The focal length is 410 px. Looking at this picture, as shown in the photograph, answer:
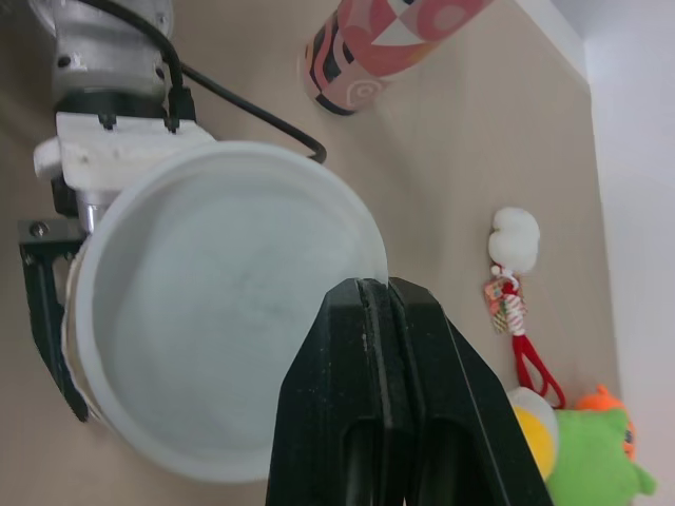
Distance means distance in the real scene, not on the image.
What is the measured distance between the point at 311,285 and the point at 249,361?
2.4cm

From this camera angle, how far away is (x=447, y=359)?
0.06 m

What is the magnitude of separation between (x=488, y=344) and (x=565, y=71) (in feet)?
1.69

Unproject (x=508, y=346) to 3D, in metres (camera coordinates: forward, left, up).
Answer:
(0.384, -0.158, -0.085)

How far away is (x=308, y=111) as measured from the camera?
12.39 inches

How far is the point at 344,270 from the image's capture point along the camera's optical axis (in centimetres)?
10.6

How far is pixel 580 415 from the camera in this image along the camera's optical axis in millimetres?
356

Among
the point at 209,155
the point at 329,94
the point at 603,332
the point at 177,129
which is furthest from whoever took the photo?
the point at 603,332

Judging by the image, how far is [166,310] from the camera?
93 millimetres

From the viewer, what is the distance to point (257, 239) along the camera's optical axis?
10.2 centimetres

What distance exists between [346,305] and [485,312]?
0.33m

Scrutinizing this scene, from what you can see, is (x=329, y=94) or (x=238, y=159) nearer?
(x=238, y=159)

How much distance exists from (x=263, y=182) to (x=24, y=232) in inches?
4.62

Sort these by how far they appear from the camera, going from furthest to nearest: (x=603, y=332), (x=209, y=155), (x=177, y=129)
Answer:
(x=603, y=332)
(x=177, y=129)
(x=209, y=155)

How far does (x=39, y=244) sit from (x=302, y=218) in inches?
4.68

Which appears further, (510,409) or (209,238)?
(209,238)

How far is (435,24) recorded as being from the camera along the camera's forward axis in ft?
0.82

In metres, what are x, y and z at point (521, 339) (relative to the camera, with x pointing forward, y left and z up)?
(0.382, -0.169, -0.079)

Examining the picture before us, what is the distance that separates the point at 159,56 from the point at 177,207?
136 millimetres

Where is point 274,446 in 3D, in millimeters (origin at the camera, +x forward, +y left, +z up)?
(56, 9, -26)

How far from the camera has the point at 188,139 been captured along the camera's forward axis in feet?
0.49

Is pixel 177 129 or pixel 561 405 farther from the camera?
pixel 561 405

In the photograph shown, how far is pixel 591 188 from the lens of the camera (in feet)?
1.95
